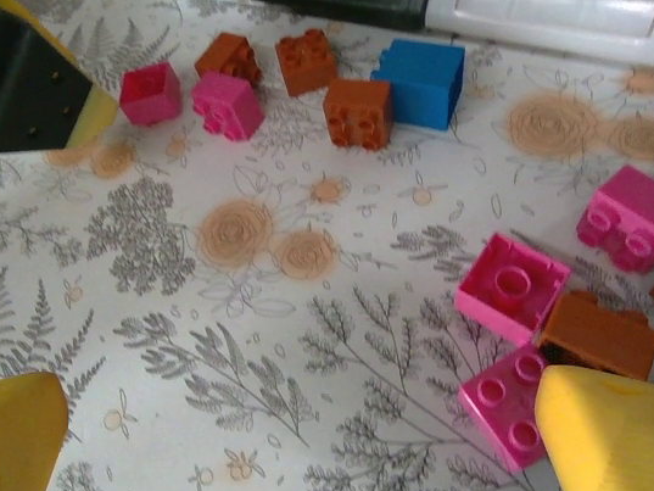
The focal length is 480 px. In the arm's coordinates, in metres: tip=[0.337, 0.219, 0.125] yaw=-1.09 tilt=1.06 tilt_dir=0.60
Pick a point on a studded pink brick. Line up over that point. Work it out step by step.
Studded pink brick: pixel (506, 408)
Going straight down, the gripper lands at: (362, 465)
Gap right in the picture ≈ 0.053 m
Gap up in the picture ≈ 0.013 m
Picture right, in the arm's axes = (cos(yaw), sin(yaw)) = (cos(-1.09), sin(-1.09)) = (0.462, -0.887)
Picture up, in the arm's axes = (-sin(yaw), cos(yaw)) = (0.887, 0.462)
Move = gap right × picture right + gap up × picture up = 0.053 × (0.462, -0.887) + 0.013 × (0.887, 0.462) = (0.036, -0.041) m
Target = tip + move = (0.337, 0.219) + (0.036, -0.041) = (0.373, 0.178) m
Length of the move = √(0.036² + (-0.041)²) = 0.055 m
Lined up already (within 0.02 m)? 0.055 ≥ 0.02, so no
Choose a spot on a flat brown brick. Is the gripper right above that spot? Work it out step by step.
Flat brown brick: pixel (597, 335)
Going straight down, the gripper lands at: (362, 465)
Gap right in the picture ≈ 0.086 m
Gap up in the picture ≈ 0.031 m
Picture right, in the arm's axes = (cos(yaw), sin(yaw)) = (cos(-1.09), sin(-1.09)) = (0.462, -0.887)
Picture up, in the arm's axes = (-sin(yaw), cos(yaw)) = (0.887, 0.462)
Move = gap right × picture right + gap up × picture up = 0.086 × (0.462, -0.887) + 0.031 × (0.887, 0.462) = (0.067, -0.062) m
Target = tip + move = (0.337, 0.219) + (0.067, -0.062) = (0.404, 0.157) m
Length of the move = √(0.067² + (-0.062)²) = 0.091 m
Lined up (within 0.02 m)? 0.091 ≥ 0.02, so no
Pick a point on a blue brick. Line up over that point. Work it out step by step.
Blue brick: pixel (420, 82)
Going straight down, the gripper lands at: (362, 465)
Gap right in the picture ≈ 0.049 m
Gap up in the picture ≈ 0.164 m
Picture right, in the arm's axes = (cos(yaw), sin(yaw)) = (cos(-1.09), sin(-1.09)) = (0.462, -0.887)
Picture up, in the arm's axes = (-sin(yaw), cos(yaw)) = (0.887, 0.462)
Move = gap right × picture right + gap up × picture up = 0.049 × (0.462, -0.887) + 0.164 × (0.887, 0.462) = (0.168, 0.032) m
Target = tip + move = (0.337, 0.219) + (0.168, 0.032) = (0.505, 0.251) m
Length of the move = √(0.168² + 0.032²) = 0.171 m
Lined up already (within 0.02 m)? 0.171 ≥ 0.02, so no
